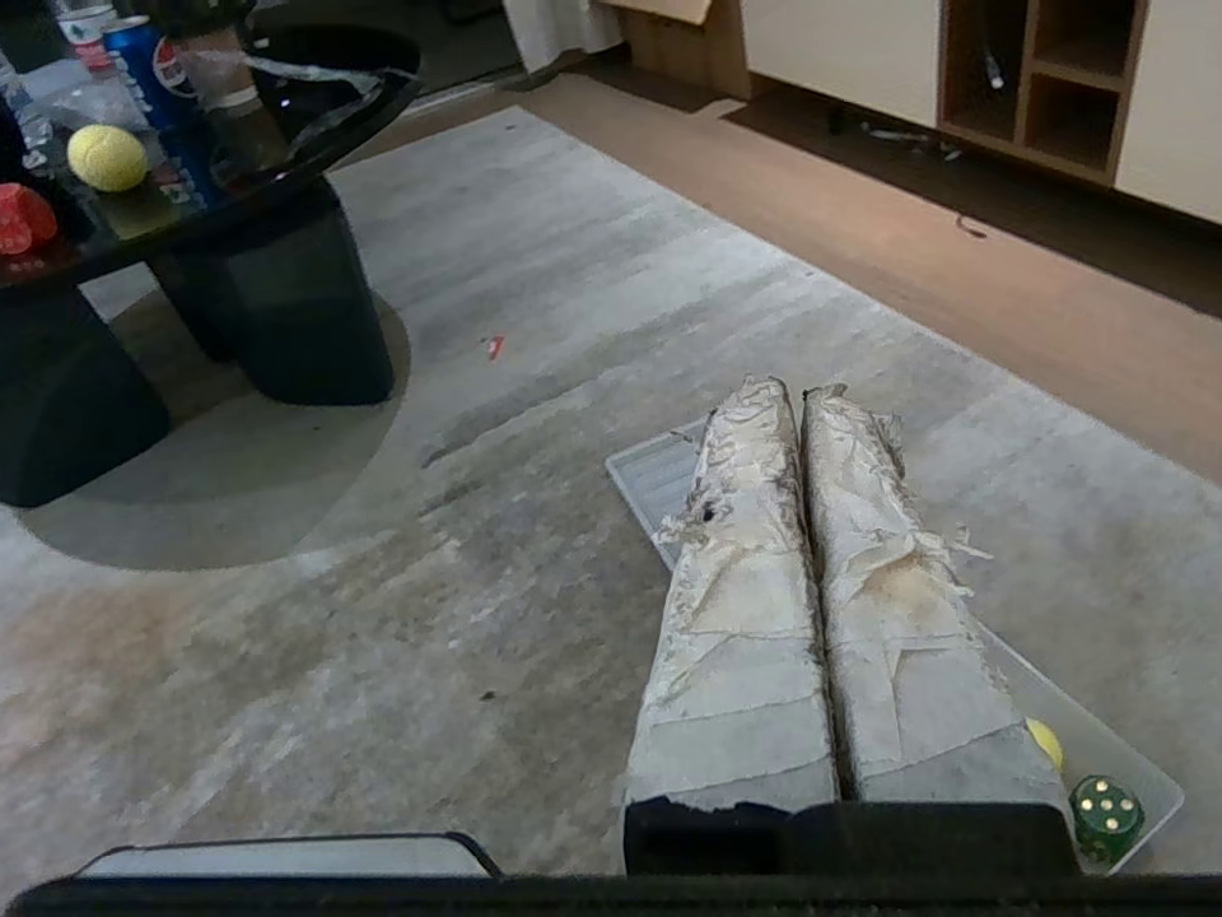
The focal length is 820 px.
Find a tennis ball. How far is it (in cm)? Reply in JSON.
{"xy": [102, 150], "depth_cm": 83.4}
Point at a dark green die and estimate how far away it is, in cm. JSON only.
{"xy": [1109, 817], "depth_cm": 64.9}
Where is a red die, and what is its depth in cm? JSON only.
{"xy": [12, 224], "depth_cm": 76.0}
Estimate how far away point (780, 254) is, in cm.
147.0
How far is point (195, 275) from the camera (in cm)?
111.5
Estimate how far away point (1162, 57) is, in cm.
112.3
